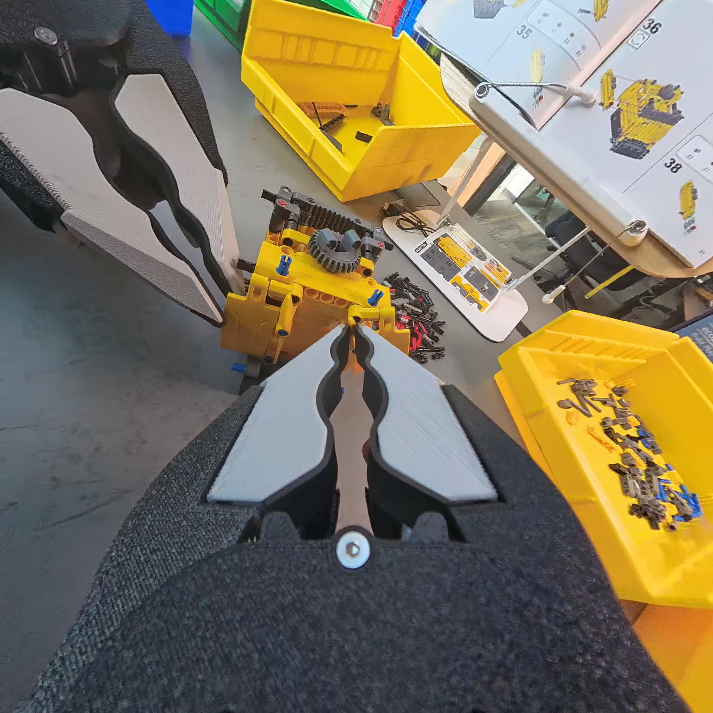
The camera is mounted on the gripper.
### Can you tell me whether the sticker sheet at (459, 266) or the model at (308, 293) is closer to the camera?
The model.

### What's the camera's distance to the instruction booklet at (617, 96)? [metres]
0.260 metres.

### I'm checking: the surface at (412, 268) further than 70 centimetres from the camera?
Nope.

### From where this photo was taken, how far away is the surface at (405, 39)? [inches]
19.0 inches.

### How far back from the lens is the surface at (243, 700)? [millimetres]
37 millimetres.

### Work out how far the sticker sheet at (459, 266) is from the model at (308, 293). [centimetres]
32.4 centimetres.

